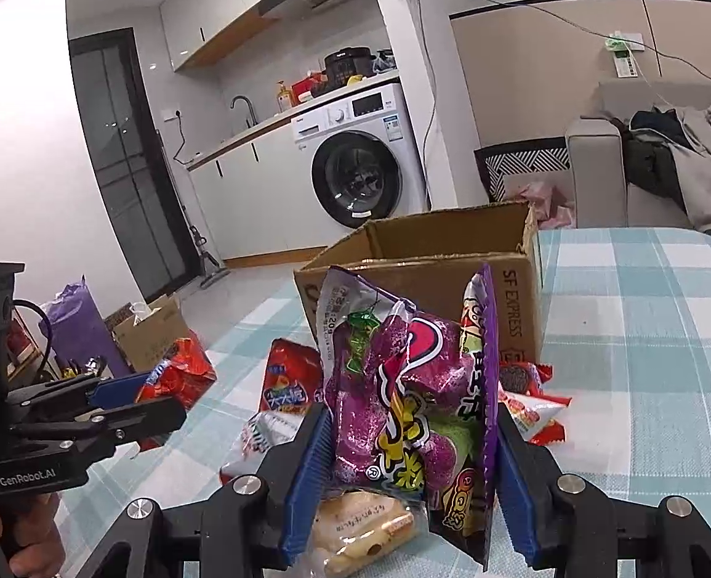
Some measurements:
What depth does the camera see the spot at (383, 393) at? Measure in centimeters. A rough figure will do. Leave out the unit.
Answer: 10
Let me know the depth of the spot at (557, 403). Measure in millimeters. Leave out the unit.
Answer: 179
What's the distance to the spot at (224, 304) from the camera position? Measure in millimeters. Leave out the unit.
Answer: 2529
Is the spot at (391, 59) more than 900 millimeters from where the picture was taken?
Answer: Yes
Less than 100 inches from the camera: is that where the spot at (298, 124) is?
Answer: Yes
